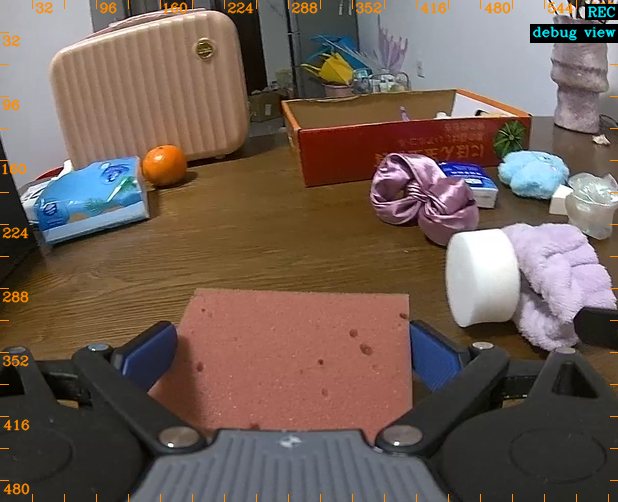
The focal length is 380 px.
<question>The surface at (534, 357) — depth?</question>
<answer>The depth at the surface at (534, 357) is 202 mm.</answer>
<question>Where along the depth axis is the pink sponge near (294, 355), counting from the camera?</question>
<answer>In camera coordinates, the pink sponge near (294, 355) has a depth of 140 mm.</answer>
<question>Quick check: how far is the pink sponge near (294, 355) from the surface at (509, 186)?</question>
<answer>Going straight from the pink sponge near (294, 355) to the surface at (509, 186) covers 385 mm.</answer>
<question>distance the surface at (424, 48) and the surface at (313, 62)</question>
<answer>Taking depth into account, the surface at (424, 48) and the surface at (313, 62) are 1178 mm apart.</answer>
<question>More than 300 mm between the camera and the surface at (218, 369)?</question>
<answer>No.</answer>
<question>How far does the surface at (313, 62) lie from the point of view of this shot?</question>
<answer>The surface at (313, 62) sits 2692 mm from the camera.</answer>
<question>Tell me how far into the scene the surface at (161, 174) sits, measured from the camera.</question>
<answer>Relative to the camera, the surface at (161, 174) sits at a depth of 489 mm.</answer>
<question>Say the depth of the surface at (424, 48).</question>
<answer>The image puts the surface at (424, 48) at a depth of 1739 mm.</answer>
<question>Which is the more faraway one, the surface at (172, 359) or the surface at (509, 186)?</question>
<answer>In terms of distance to the camera, between the surface at (172, 359) and the surface at (509, 186) the larger belongs to the surface at (509, 186).</answer>
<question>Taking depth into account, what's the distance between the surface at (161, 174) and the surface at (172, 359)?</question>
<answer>The direct distance between the surface at (161, 174) and the surface at (172, 359) works out to 406 mm.</answer>
